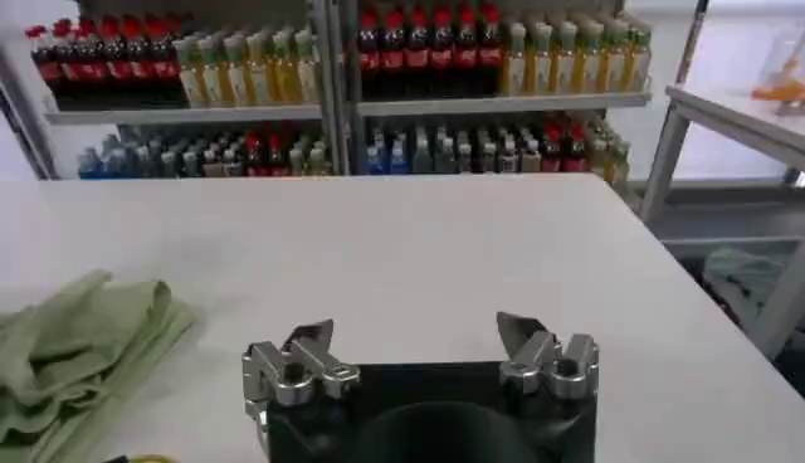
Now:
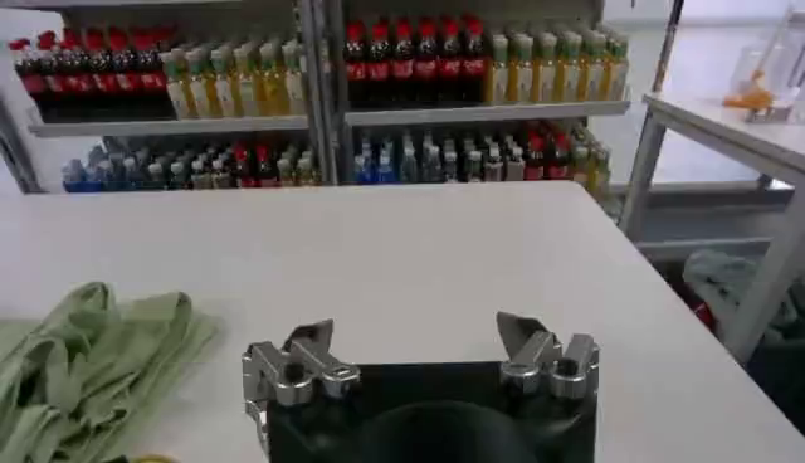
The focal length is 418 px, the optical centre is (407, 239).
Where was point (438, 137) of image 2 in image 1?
[452, 129]
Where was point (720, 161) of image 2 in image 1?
[746, 156]
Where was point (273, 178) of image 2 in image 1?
[285, 168]
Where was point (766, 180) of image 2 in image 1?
[793, 176]
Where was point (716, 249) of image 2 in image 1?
[738, 248]
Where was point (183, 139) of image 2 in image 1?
[195, 128]
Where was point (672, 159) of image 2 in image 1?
[695, 153]
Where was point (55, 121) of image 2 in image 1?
[71, 109]
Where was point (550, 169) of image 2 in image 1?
[566, 162]
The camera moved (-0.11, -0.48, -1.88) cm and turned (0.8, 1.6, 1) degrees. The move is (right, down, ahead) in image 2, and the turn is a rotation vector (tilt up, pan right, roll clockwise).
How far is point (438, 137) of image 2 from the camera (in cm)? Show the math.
Match in image 1: (452, 129)
Lens distortion: small
With the camera's turn undone = (452, 129) rotated by (-0.8, -1.6, -1) degrees = (438, 135)
Parallax in y = 135 - 137 = -2 px, too small to triangulate
Depth: about 151.1 cm
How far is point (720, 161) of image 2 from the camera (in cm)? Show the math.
Match in image 1: (746, 156)
Lens distortion: small
With the camera's turn undone = (746, 156) rotated by (-0.8, -1.6, -1) degrees = (725, 158)
Parallax in x = 725 - 720 = 5 px, too small to triangulate
Depth: about 209.9 cm
